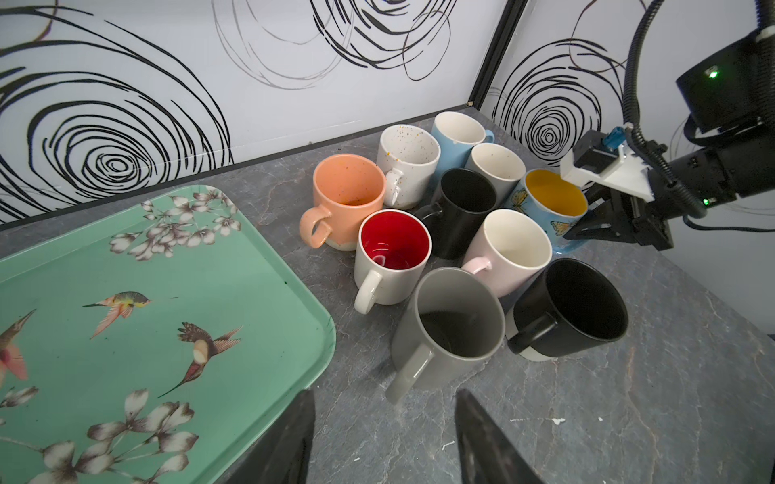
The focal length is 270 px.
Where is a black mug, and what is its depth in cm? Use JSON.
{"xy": [569, 306], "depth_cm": 32.4}
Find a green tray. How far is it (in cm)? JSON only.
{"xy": [84, 414], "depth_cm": 23.4}
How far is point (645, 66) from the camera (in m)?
0.475
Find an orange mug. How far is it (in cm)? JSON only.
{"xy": [348, 180], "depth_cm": 36.9}
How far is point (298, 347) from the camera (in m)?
0.296
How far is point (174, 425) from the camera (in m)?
0.241
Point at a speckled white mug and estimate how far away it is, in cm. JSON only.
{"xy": [410, 152], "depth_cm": 43.3}
